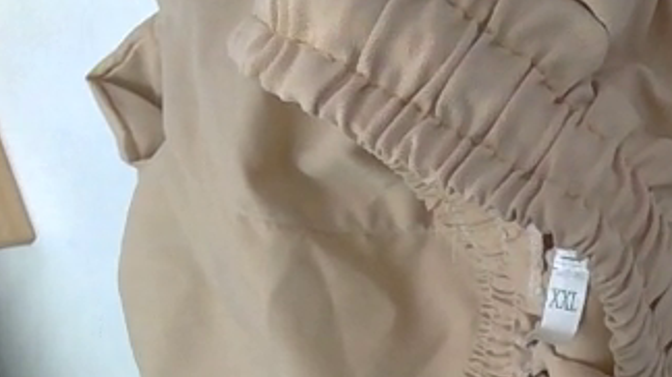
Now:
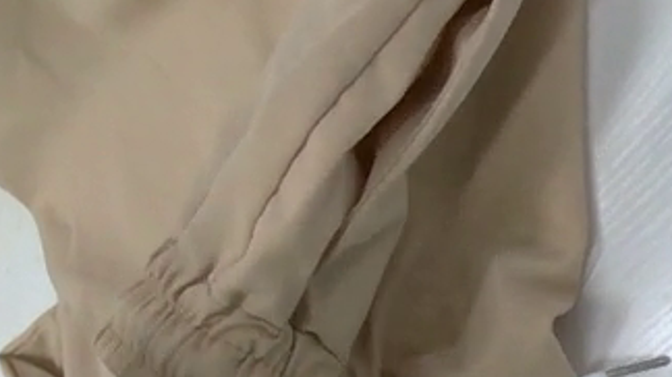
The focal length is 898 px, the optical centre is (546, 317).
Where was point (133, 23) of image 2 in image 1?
out of view
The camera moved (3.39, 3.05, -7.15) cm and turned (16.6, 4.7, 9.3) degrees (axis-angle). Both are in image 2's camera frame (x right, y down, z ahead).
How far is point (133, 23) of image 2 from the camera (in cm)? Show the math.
Same point in image 1: out of view, so can't triangulate
Depth by eye ≈ 40.7 cm
